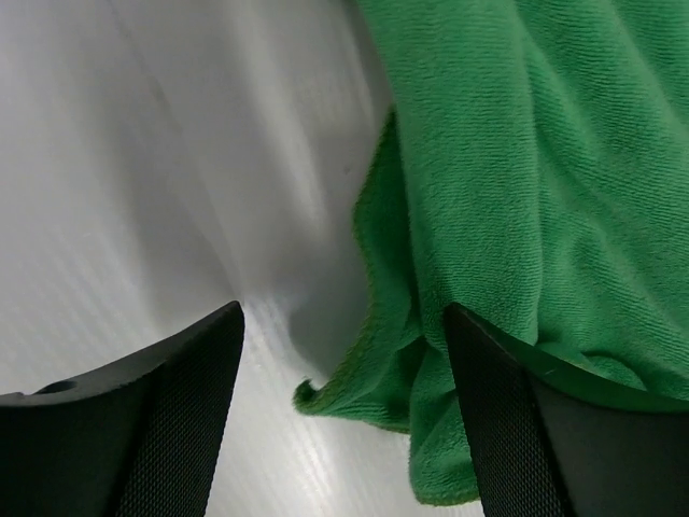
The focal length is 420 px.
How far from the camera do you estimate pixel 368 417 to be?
0.173 metres

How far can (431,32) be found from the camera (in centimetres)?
12.1

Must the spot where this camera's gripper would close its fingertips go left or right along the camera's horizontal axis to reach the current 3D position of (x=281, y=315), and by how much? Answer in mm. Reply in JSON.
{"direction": "left", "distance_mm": 24}

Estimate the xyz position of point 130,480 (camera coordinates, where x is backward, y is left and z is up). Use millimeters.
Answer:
(-75, 38, -38)

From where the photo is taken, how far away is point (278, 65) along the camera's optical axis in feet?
0.458

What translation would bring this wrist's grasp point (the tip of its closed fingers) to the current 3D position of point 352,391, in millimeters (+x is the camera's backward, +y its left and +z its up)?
(-3, -3, -29)

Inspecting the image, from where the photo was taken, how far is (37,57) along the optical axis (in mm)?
125

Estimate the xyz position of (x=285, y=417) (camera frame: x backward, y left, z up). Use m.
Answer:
(-0.188, 0.027, -0.068)

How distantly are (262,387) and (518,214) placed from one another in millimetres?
121

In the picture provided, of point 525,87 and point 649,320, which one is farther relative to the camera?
point 649,320

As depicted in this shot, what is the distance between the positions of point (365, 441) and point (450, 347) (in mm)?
88

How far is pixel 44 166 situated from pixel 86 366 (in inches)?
2.90

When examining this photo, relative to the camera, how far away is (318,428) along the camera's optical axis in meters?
0.195

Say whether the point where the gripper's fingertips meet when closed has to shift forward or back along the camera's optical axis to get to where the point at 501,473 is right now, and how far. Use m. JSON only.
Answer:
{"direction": "back", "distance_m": 0.053}

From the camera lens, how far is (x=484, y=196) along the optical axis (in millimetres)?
135

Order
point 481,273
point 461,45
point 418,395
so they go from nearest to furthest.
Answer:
point 461,45 → point 481,273 → point 418,395

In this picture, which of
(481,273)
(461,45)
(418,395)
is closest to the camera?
(461,45)

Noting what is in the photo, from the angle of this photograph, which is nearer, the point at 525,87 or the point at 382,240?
the point at 525,87

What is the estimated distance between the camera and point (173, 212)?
0.148 m

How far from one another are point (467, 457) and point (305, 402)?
2.52 inches

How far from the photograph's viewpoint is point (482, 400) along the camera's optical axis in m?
0.109

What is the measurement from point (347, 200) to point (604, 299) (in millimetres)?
110

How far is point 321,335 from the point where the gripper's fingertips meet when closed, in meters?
0.031

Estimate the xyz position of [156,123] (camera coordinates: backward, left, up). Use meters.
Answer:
(-0.137, 0.061, 0.045)

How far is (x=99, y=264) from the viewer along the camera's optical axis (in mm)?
148

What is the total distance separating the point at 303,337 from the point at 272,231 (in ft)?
0.153

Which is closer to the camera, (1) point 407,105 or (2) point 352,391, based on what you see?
(1) point 407,105
